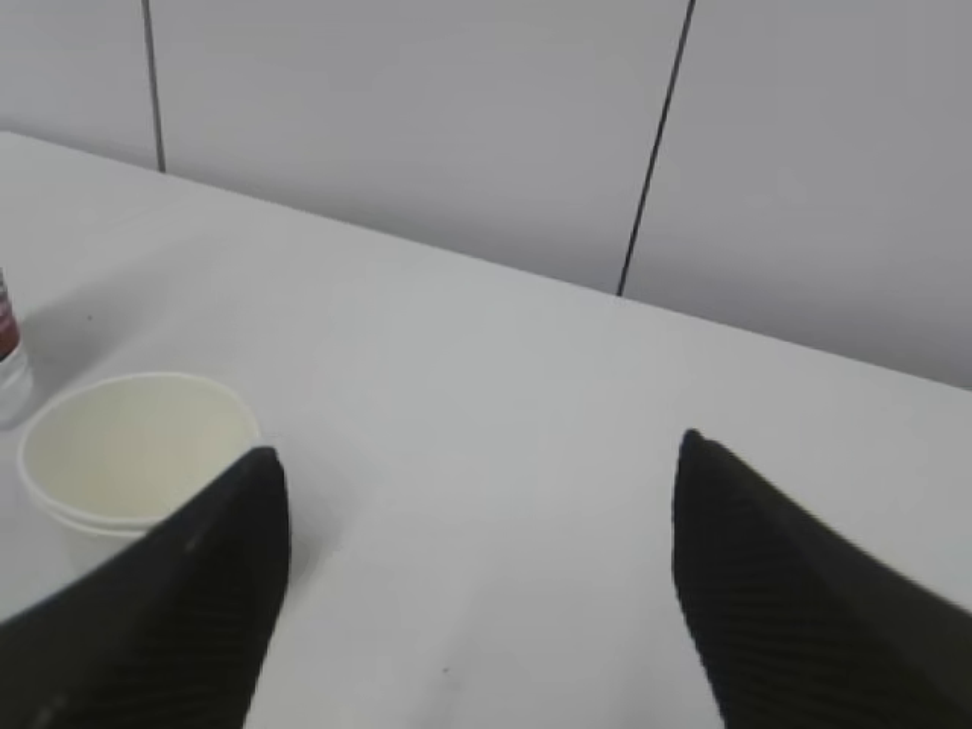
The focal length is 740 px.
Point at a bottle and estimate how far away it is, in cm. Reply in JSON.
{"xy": [15, 368], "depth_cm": 34.8}
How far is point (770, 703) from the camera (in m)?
0.09
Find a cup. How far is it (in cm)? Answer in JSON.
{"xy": [116, 454], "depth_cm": 26.8}
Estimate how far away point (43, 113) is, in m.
0.66
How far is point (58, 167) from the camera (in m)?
0.61
